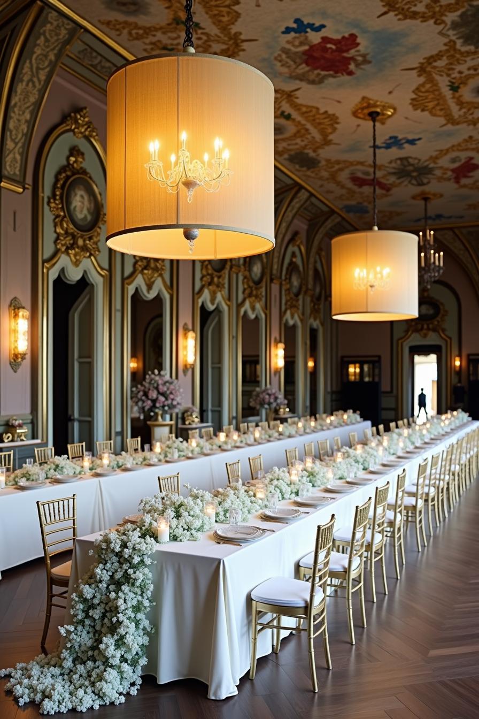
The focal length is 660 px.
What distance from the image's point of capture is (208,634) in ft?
13.4

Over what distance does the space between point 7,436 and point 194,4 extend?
602 cm

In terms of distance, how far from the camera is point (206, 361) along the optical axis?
16984mm

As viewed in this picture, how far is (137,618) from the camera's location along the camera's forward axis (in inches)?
160

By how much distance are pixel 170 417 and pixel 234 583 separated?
8.86 metres

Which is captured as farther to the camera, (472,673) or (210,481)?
(210,481)

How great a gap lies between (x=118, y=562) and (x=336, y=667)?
1.66 meters

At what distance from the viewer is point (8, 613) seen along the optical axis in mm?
5352

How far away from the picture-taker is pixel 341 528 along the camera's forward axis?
19.7 feet

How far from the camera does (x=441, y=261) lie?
591 inches

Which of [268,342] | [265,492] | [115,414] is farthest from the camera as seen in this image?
[268,342]

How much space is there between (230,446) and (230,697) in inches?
253

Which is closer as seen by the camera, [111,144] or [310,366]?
[111,144]

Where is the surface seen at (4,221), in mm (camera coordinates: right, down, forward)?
(-3285, -1928, 9234)

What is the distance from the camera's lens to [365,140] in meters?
13.0

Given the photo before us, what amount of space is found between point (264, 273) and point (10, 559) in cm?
1216

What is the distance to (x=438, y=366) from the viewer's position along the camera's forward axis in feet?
74.7

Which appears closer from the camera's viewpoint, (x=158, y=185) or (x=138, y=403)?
(x=158, y=185)

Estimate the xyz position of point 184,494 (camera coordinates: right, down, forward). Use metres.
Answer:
(-0.66, 1.62, 7.93)

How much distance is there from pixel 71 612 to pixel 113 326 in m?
7.72

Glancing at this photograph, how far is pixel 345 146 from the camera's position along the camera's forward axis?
13414 mm

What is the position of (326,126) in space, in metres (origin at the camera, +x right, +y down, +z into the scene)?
(1.62, -4.30, 12.23)

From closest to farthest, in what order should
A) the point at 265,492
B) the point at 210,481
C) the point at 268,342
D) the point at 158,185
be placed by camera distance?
the point at 158,185
the point at 265,492
the point at 210,481
the point at 268,342
